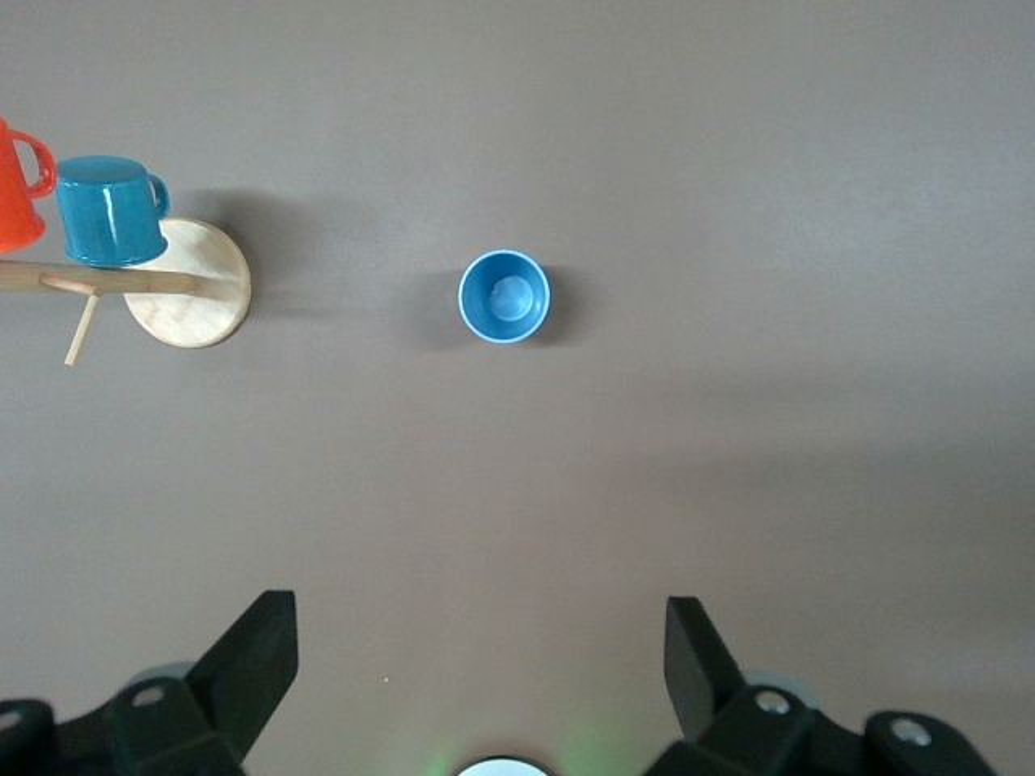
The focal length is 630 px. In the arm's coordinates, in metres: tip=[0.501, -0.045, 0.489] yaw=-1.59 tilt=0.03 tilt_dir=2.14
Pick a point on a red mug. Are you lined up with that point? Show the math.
Red mug: pixel (23, 225)
Where the gripper would land: (526, 403)
Gap right in the image ≈ -0.306 m
Gap up in the image ≈ 0.150 m
Image right, in the arm's axes = (cos(yaw), sin(yaw)) = (cos(-1.59), sin(-1.59)) = (-0.019, -1.000)
Image up, in the arm's axes = (-sin(yaw), cos(yaw)) = (1.000, -0.019)
Move = gap right × image right + gap up × image up = -0.306 × (-0.019, -1.000) + 0.150 × (1.000, -0.019) = (0.156, 0.303) m
Target = tip + move = (0.501, -0.045) + (0.156, 0.303) = (0.657, 0.258) m
Length of the move = √(0.156² + 0.303²) = 0.341 m
Lined up (within 0.02 m)? 0.341 ≥ 0.02, so no
